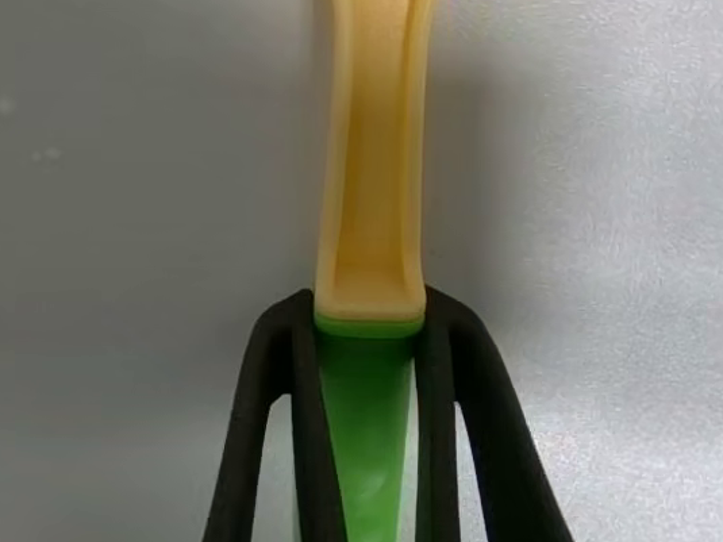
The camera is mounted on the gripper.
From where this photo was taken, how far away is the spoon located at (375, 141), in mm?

about 120 millimetres

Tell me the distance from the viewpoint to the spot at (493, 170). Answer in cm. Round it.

about 13 centimetres

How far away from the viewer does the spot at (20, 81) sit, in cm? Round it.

about 12 centimetres

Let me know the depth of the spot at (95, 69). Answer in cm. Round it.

about 12 centimetres

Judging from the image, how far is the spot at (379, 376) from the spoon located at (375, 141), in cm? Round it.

about 3 centimetres

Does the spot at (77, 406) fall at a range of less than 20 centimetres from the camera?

yes

